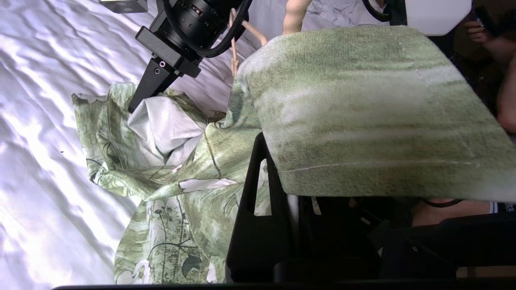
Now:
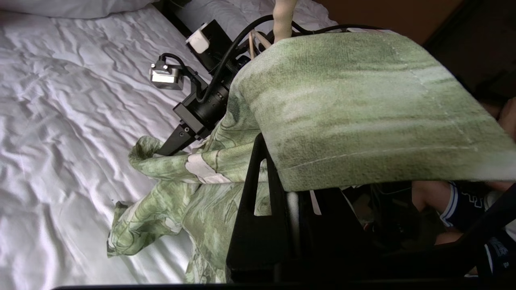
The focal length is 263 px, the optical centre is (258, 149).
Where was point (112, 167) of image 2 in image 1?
[60, 109]
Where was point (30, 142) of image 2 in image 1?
out of view
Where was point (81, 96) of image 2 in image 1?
[10, 15]
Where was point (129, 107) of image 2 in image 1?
[83, 34]
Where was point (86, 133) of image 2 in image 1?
[21, 66]
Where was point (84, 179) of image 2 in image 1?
[20, 125]
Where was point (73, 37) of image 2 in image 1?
out of view
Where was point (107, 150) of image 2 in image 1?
[52, 88]
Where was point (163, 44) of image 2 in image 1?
out of view
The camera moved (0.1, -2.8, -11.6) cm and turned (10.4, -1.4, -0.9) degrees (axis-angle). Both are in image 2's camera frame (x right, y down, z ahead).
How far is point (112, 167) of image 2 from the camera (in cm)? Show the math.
Same point in image 1: (60, 109)
Lens distortion: small
Without the rotation = (60, 109) rotated by (-10.4, 1.4, 0.9) degrees = (72, 154)
Disparity in x = 72 - 112 = -40 px
Pixels from centre = 72 - 258 = -186 px
Depth = (focal length * move right - pixels from centre * move ahead) / disparity = (263 * 0.1 - (-186) * (-11.6)) / (-40) = (26.3 - 2157.6) / (-40) = -2131.3 / (-40) = 53.3 cm
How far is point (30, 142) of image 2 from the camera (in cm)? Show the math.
Same point in image 1: out of view, so can't triangulate
Depth by eye: about 49.5 cm
